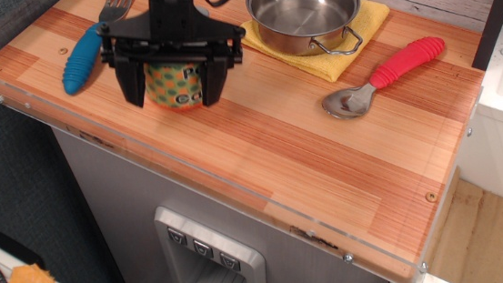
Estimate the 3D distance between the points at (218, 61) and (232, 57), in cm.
1.5
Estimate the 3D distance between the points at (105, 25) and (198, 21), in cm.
6.5
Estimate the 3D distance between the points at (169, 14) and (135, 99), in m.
0.08
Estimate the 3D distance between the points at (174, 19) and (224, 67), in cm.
5.4
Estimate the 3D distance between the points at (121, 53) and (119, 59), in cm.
0.5
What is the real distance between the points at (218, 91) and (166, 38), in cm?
6.1
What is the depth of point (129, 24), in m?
0.39
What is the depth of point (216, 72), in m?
0.40
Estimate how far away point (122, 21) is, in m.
0.39
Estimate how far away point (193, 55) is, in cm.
40.1
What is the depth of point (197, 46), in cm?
40.5
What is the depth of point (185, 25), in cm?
37.4
